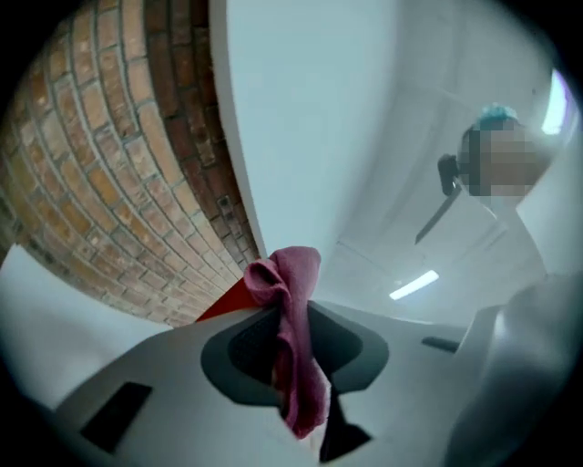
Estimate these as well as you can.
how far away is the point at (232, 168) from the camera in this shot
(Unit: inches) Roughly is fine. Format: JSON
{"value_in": 17}

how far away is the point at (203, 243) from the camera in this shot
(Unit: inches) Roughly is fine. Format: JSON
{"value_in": 20}

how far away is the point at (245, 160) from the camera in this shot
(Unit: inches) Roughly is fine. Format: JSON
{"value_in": 13}

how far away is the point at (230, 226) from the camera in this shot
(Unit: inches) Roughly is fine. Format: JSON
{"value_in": 23}

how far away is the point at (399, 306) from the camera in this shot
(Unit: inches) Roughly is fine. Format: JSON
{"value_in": 101}

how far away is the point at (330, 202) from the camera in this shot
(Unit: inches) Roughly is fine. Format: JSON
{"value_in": 40}

